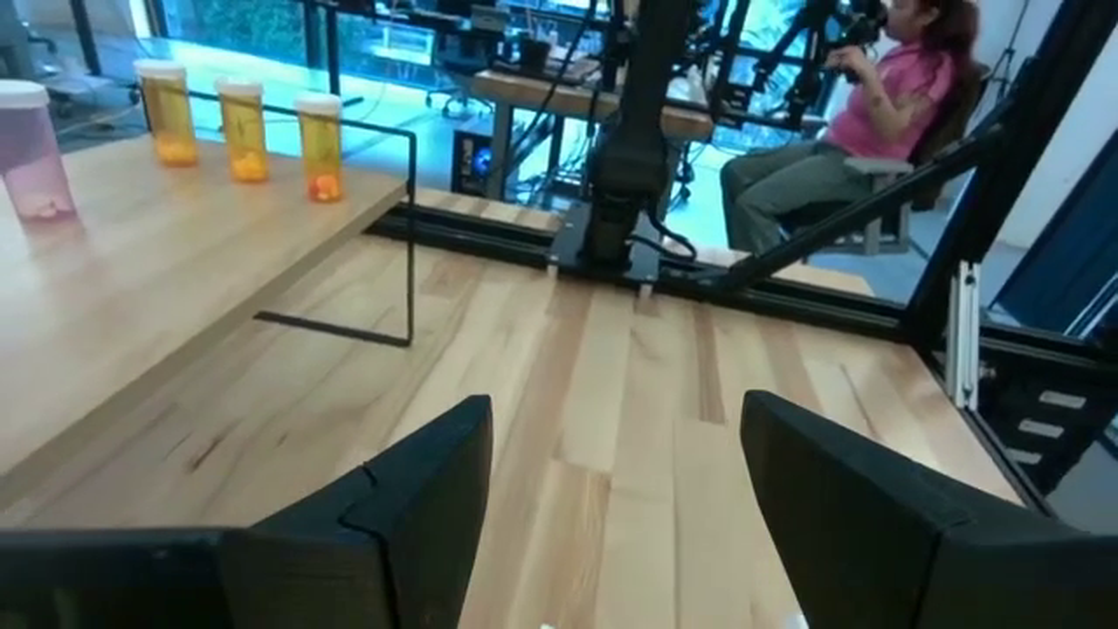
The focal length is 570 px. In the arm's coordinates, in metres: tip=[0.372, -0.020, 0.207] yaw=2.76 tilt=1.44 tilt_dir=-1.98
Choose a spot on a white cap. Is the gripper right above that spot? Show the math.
White cap: at (32, 89)
Going straight down, the gripper lands: below the picture
Gap right in the picture ~ -0.256 m
Gap up in the picture ~ 0.186 m
Picture right, in the arm's axes = (cos(yaw), sin(yaw)) = (cos(2.76), sin(2.76)) = (-0.928, 0.372)
Picture up, in the arm's axes = (-sin(yaw), cos(yaw)) = (-0.372, -0.928)
Move = gap right * picture right + gap up * picture up = -0.256 * (-0.928, 0.372) + 0.186 * (-0.372, -0.928) = (0.168, -0.268) m
Goal = tip + move = (0.372, -0.020) + (0.168, -0.268) = (0.540, -0.288) m
Distance to move = sqrt(0.168**2 + (-0.268)**2) = 0.316 m
Lined up (within 0.02 m)? 0.316 >= 0.02, so no
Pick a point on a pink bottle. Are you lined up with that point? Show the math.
Pink bottle: at (32, 172)
Going straight down, the gripper lands: below the picture
Gap right in the picture ~ -0.264 m
Gap up in the picture ~ 0.184 m
Picture right, in the arm's axes = (cos(yaw), sin(yaw)) = (cos(2.76), sin(2.76)) = (-0.928, 0.372)
Picture up, in the arm's axes = (-sin(yaw), cos(yaw)) = (-0.372, -0.928)
Move = gap right * picture right + gap up * picture up = -0.264 * (-0.928, 0.372) + 0.184 * (-0.372, -0.928) = (0.177, -0.269) m
Goal = tip + move = (0.372, -0.020) + (0.177, -0.269) = (0.549, -0.289) m
Distance to move = sqrt(0.177**2 + (-0.269)**2) = 0.322 m
Lined up (within 0.02 m)? 0.322 >= 0.02, so no
